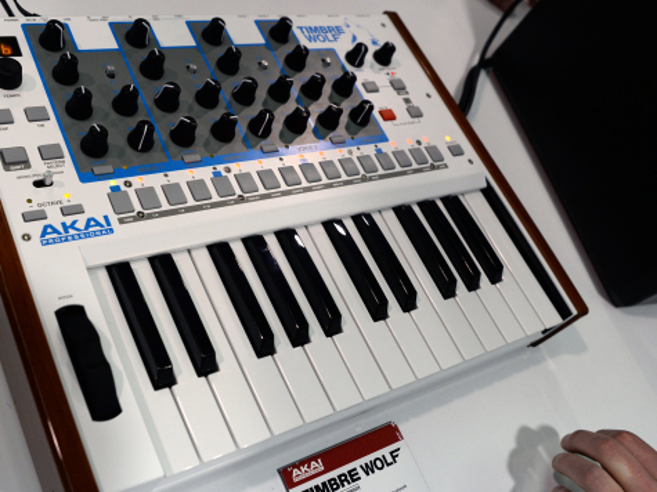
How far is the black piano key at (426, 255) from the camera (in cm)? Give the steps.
Edge pixels: (400, 205), (454, 297)
Physical size ≈ 8.2 cm
Apparent size = √((454 - 400)² + (297 - 205)²) = 107 px
Focal length ≈ 690 px
Depth = focal length · physical size / apparent size = 690 · 8.2 / 107 = 52.9 cm
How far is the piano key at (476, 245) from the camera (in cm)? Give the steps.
Edge pixels: (449, 196), (501, 281)
Physical size ≈ 8.2 cm
Apparent size = √((501 - 449)² + (281 - 196)²) = 100 px
Depth = focal length · physical size / apparent size = 690 · 8.2 / 100 = 56.6 cm
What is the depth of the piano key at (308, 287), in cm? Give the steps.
Edge pixels: (284, 229), (337, 333)
Physical size ≈ 8.0 cm
Apparent size = √((337 - 284)² + (333 - 229)²) = 117 px
Depth = focal length · physical size / apparent size = 690 · 8.0 / 117 = 47.2 cm
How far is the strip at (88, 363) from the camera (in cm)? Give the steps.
Edge pixels: (69, 305), (110, 419)
Physical size ≈ 6.6 cm
Apparent size = √((110 - 69)² + (419 - 305)²) = 121 px
Depth = focal length · physical size / apparent size = 690 · 6.6 / 121 = 37.6 cm
